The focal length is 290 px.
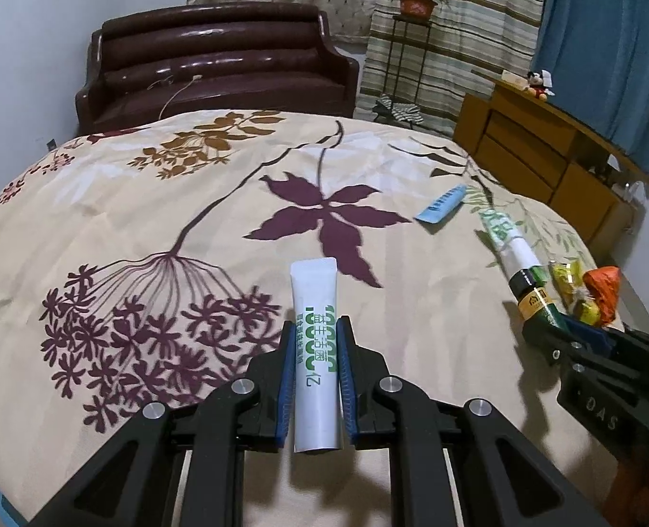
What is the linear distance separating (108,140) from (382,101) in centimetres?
219.8

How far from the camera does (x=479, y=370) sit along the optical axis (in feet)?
0.488

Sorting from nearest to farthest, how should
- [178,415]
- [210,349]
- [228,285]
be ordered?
[178,415]
[210,349]
[228,285]

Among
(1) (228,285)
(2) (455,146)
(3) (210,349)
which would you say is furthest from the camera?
(2) (455,146)

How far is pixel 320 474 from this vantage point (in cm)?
10.3

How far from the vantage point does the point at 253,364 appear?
9.0 centimetres

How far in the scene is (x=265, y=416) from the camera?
0.227 ft

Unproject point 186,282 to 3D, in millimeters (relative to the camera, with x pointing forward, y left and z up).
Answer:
(165, 84, -12)

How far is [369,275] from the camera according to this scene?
19.1 cm

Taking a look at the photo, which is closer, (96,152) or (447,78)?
(96,152)

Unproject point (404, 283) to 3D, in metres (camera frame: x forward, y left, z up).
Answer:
(0.190, -0.053, -0.014)

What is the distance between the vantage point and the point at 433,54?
1.810 m

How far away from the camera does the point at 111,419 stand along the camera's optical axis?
10.0 centimetres

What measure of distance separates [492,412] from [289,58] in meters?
2.449

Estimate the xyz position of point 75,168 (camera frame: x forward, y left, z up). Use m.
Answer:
(0.252, 0.310, 0.117)

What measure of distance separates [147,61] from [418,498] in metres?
2.411

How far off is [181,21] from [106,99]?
807mm

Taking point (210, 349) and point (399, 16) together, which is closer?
point (210, 349)

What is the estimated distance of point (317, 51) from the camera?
1.941 metres

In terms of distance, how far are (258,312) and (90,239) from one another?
0.506 ft

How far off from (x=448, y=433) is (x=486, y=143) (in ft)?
6.716

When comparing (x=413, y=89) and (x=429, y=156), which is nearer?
(x=429, y=156)

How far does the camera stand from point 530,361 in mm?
154
